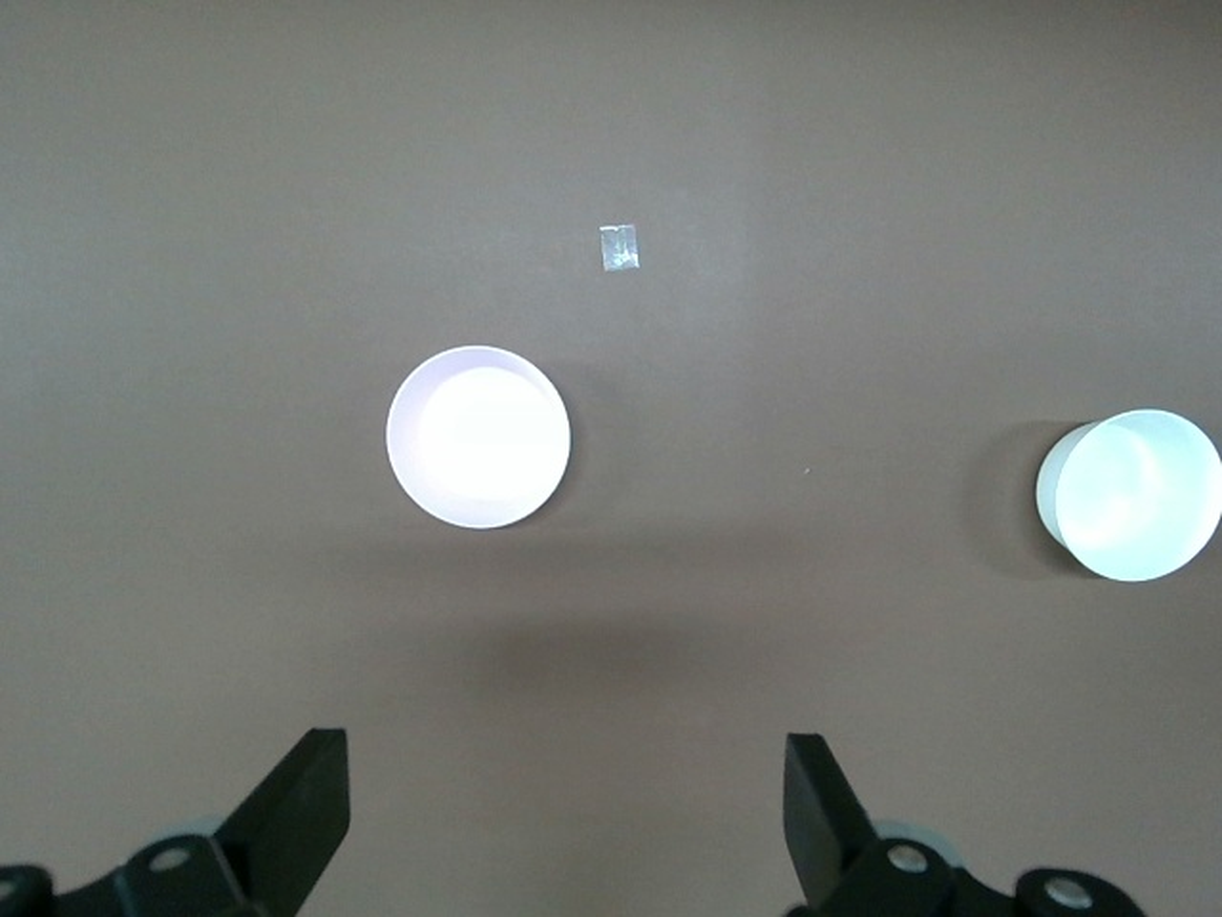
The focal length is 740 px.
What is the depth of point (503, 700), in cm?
54.9
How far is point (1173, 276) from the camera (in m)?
0.53
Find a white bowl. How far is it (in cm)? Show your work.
Location: (1133, 495)
Edge pixels: (1128, 411), (1128, 581)
Size in pixels = 581 − 411 = 170 px
Actual size ≈ 11.9 cm
Depth = focal length × actual size / size in pixels = 740 × 11.9 / 170 = 51.8 cm
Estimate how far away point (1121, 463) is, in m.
0.53
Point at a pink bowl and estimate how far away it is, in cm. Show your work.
Location: (478, 438)
Edge pixels: (386, 437), (569, 437)
Size in pixels = 569 − 386 = 183 px
Actual size ≈ 12.4 cm
Depth = focal length × actual size / size in pixels = 740 × 12.4 / 183 = 50.1 cm
